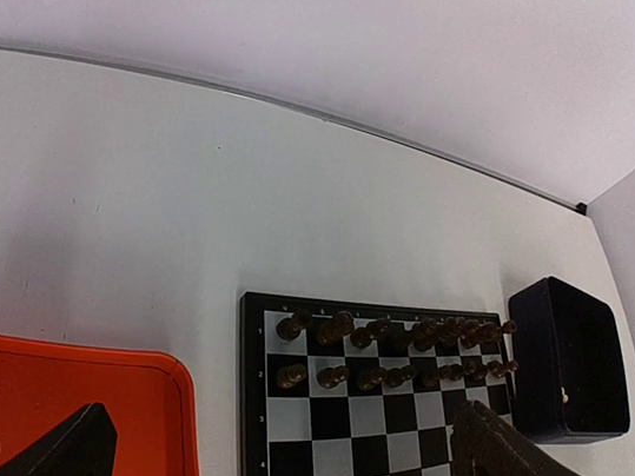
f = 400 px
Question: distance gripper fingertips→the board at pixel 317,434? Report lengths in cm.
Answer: About 18.9 centimeters.

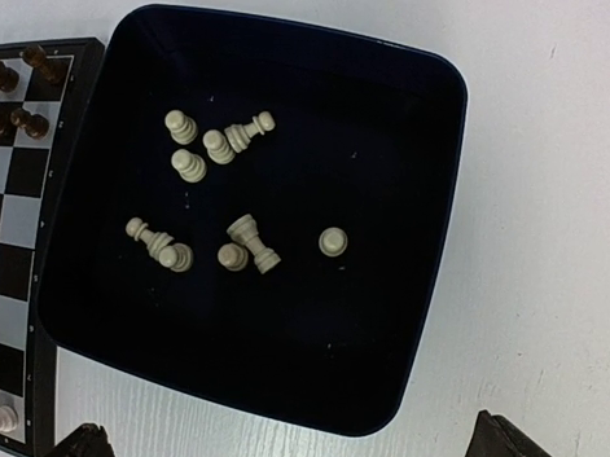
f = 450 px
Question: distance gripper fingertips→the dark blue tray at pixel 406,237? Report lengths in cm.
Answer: About 16.8 centimeters.

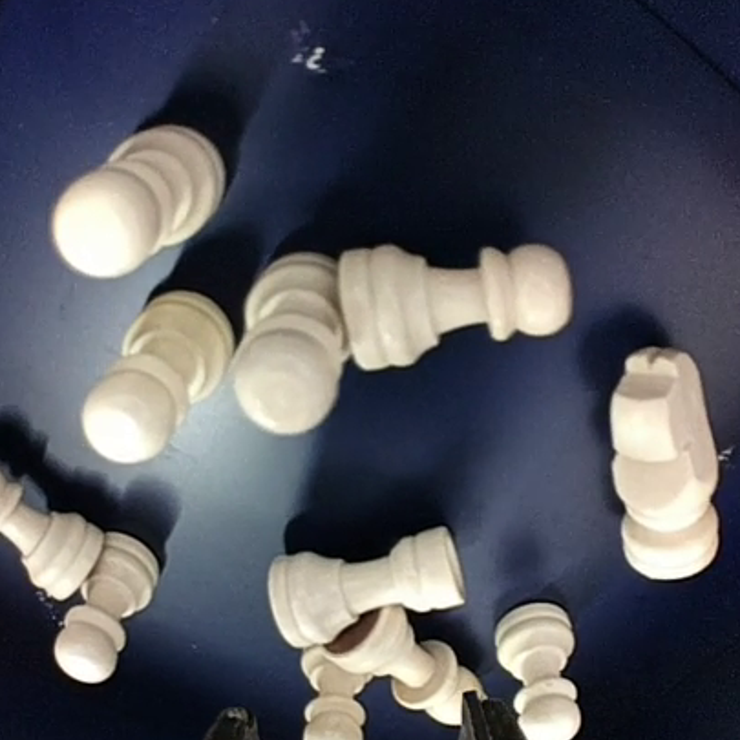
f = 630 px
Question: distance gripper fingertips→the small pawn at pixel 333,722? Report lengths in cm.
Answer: About 1.3 centimeters.

